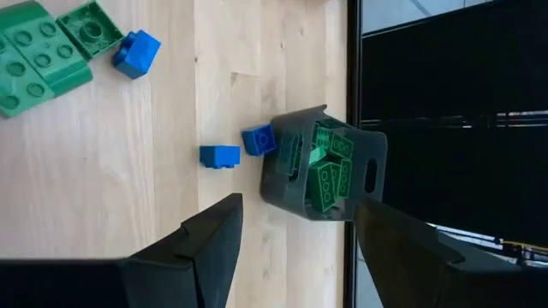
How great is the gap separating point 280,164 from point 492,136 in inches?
49.83

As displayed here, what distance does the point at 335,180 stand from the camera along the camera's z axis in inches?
17.68

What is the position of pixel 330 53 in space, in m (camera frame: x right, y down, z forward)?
(0.093, -0.175, 0.472)

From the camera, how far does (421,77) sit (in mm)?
1377

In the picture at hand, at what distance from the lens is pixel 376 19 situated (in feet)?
8.087

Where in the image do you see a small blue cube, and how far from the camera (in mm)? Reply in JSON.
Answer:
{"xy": [137, 52], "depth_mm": 230}

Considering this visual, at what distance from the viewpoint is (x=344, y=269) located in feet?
1.769

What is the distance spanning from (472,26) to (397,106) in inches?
18.18

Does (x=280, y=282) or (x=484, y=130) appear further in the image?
(x=484, y=130)

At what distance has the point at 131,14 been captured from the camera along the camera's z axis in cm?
25.2

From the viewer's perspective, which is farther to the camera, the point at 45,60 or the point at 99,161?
the point at 99,161

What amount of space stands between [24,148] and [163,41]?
0.490 ft

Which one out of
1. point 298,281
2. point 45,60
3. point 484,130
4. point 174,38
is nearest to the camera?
point 45,60

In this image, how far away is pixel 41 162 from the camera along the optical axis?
0.699 feet

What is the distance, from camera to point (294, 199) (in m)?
0.331

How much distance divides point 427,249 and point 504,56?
150.0 cm

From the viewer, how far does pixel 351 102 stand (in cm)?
51.3

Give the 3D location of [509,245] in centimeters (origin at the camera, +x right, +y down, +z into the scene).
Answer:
(101.7, 39.2, 119.2)
